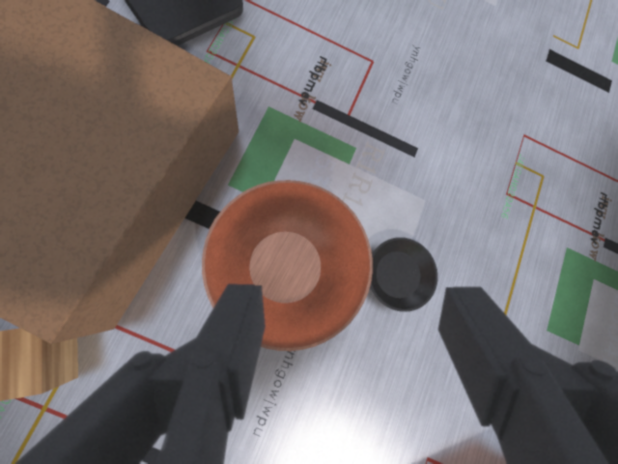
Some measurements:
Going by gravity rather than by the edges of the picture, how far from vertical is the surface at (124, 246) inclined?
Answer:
approx. 0°
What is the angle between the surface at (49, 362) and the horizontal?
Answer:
approx. 90°
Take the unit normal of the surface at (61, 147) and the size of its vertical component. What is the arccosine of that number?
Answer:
approx. 0°
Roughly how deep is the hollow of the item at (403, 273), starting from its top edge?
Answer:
approx. 0.008m
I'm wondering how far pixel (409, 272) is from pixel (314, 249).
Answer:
approx. 0.071m
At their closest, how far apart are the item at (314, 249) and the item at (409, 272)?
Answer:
approx. 0.016m
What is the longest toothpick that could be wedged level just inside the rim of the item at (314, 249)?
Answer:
approx. 0.095m
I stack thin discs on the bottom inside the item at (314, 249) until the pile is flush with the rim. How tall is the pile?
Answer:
approx. 0.035m
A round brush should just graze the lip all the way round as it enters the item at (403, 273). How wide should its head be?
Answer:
approx. 0.047m
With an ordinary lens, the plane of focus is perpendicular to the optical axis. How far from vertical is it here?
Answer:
approx. 77°
